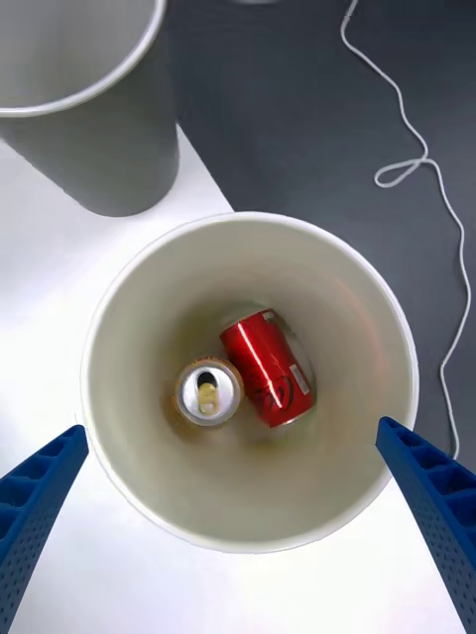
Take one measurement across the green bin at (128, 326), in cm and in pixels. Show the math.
Actual size ≈ 20.4 cm
Opposite edges: (183, 538), (313, 226)
Apparent size = √((313 - 183)² + (538 - 226)²) = 338 px
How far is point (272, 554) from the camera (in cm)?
43.2
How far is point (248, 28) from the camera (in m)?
1.452
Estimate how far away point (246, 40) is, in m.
1.442
